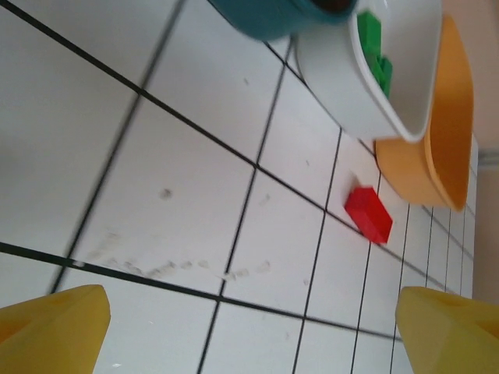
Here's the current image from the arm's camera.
**Question:** Grasp planning: width of the red lego? Answer in mm.
**Answer:** 36 mm

